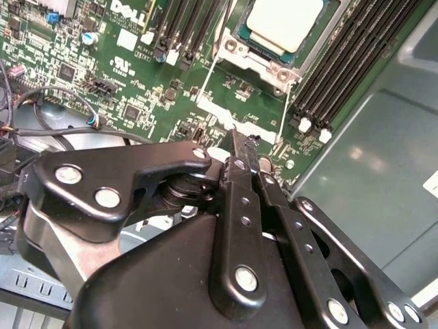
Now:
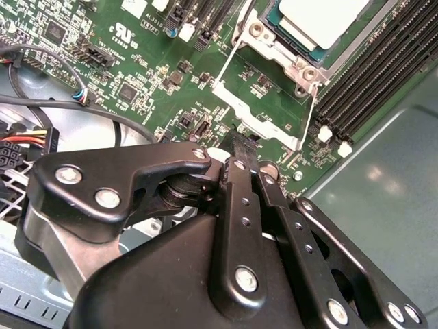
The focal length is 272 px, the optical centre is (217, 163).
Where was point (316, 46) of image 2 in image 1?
[284, 51]
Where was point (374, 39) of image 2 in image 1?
[335, 37]
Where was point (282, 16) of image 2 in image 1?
[251, 31]
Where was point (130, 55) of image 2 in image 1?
[129, 81]
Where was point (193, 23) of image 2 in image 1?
[177, 49]
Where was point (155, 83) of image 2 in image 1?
[154, 101]
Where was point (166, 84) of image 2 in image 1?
[163, 101]
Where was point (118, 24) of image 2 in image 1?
[116, 57]
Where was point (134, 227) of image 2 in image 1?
[150, 223]
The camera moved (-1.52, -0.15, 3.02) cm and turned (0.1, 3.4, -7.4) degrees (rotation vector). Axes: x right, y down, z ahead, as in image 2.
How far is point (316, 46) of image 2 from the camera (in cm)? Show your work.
Same point in image 1: (284, 51)
Lens distortion: small
With the camera's turn undone = (284, 51) rotated by (-0.1, -3.4, 7.4) degrees = (281, 62)
Shift in x = 281 - 316 = -35 px
Pixels from centre = 281 - 217 = 64 px
Depth = (focal length × move right - pixels from centre × move ahead) / shift = (272 × (-1.52) - 64 × 3.02) / (-35) = (-413.44 - 193.28) / (-35) = -606.72 / (-35) = 17.3 cm
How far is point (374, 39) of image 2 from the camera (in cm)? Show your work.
Same point in image 1: (335, 37)
Lens distortion: small
With the camera's turn undone = (335, 37) rotated by (-0.1, -3.4, 7.4) degrees = (331, 56)
Shift in x = 331 - 374 = -43 px
Pixels from centre = 331 - 217 = 114 px
Depth = (focal length × move right - pixels from centre × move ahead) / shift = (272 × (-1.52) - 114 × 3.02) / (-43) = (-413.44 - 344.28) / (-43) = -757.72 / (-43) = 17.6 cm
